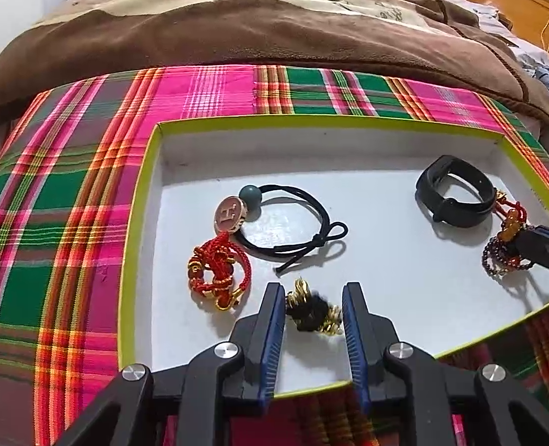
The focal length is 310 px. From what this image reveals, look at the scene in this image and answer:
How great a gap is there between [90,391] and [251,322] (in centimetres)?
9.0

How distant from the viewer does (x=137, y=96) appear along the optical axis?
0.820ft

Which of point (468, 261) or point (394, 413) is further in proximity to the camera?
point (468, 261)

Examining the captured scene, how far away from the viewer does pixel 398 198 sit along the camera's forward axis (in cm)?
19.1

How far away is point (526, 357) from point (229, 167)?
0.728 ft

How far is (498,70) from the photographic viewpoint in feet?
2.049

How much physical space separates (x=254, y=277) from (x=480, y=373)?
0.111m

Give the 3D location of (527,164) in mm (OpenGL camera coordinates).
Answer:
(209, 48, -189)

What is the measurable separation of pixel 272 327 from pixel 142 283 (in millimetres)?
67

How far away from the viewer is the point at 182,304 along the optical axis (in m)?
0.139

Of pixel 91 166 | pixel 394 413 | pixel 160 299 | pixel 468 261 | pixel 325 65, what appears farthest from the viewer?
pixel 325 65

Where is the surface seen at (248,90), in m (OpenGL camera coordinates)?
(-0.026, 0.120, -0.262)

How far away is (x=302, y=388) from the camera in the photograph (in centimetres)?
11.8

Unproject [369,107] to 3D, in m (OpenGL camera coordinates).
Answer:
(0.087, 0.108, -0.264)

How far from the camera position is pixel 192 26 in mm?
532

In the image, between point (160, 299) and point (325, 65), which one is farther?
point (325, 65)

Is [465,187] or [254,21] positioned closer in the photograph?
[465,187]

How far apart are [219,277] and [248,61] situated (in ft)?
1.726

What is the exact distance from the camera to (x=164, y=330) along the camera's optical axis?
13.0cm

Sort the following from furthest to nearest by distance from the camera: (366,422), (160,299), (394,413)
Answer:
1. (160,299)
2. (366,422)
3. (394,413)

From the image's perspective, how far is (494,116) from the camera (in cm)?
29.9

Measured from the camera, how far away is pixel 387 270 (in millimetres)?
158

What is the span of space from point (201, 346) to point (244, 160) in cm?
11.8
